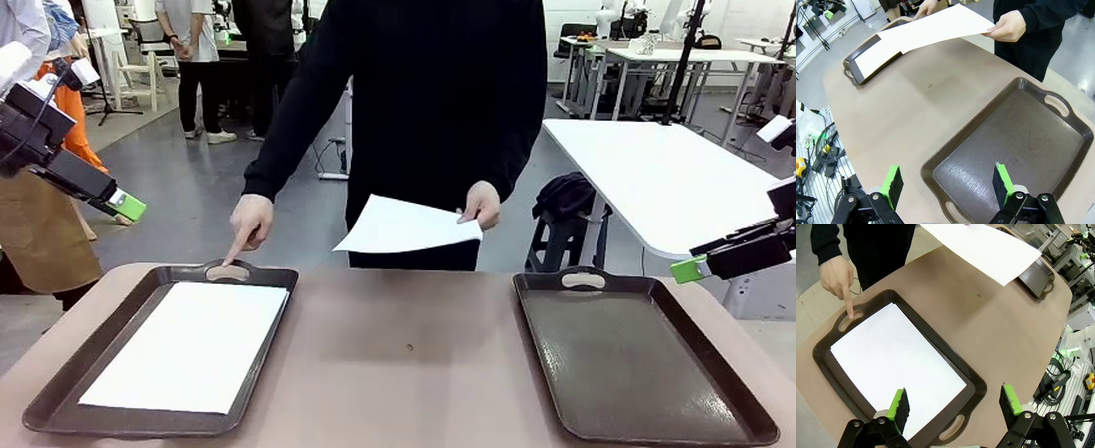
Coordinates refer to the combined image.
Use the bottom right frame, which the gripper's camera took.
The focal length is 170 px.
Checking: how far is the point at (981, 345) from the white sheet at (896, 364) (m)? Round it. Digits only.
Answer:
0.24
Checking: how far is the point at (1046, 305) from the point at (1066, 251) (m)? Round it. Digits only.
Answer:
2.13
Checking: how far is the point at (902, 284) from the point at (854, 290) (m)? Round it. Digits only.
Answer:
1.20
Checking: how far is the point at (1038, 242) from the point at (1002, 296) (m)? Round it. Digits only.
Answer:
2.01
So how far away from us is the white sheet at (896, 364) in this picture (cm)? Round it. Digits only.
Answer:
40
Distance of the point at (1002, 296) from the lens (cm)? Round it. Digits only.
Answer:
57
